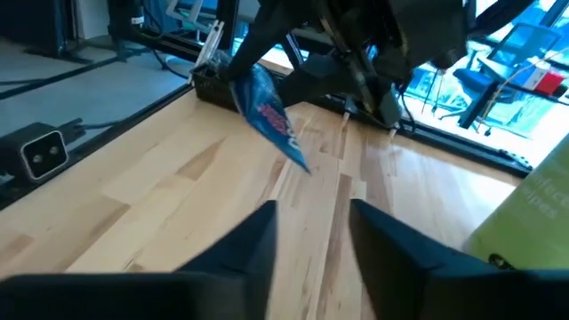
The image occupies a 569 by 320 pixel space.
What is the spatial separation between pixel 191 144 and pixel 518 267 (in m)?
0.439

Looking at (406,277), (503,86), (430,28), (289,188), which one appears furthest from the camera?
(503,86)

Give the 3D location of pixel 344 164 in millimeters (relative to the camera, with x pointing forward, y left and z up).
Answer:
(492, -93, -6)

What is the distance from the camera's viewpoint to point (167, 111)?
0.479 meters

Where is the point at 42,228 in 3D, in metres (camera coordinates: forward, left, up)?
(0.269, 0.234, -0.065)

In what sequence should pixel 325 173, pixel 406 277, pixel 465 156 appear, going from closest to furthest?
pixel 406 277 → pixel 325 173 → pixel 465 156

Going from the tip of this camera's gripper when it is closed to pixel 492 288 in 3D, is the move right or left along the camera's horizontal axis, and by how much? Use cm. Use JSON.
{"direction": "right", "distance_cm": 1.9}

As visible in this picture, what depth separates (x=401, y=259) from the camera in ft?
0.220

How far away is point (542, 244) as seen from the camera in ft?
0.976

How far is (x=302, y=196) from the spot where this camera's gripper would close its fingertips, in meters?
0.292

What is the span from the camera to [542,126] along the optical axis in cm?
315.5

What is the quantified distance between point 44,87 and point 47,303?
2408 mm

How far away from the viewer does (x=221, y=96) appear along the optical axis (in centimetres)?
51.5

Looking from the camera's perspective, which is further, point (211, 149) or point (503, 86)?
point (503, 86)

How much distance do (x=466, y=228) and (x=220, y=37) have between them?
0.577 meters

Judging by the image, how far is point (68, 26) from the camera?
87.02 inches

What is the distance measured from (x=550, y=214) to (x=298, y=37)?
83.6cm

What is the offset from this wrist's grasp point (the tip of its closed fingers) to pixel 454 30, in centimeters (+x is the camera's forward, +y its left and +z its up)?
(3.7, -7.4, 8.5)

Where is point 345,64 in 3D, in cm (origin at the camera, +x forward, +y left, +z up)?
(20.5, -3.9, 6.8)

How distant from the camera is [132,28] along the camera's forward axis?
0.664m

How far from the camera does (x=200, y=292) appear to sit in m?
0.036

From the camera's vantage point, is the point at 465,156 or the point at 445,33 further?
the point at 465,156

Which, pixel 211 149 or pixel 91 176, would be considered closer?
pixel 91 176

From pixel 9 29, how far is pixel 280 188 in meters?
2.864

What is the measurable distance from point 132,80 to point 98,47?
0.671 metres

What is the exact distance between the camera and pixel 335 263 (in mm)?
325

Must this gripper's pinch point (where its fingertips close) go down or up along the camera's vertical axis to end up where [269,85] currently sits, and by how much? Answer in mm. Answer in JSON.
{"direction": "up", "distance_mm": 67}
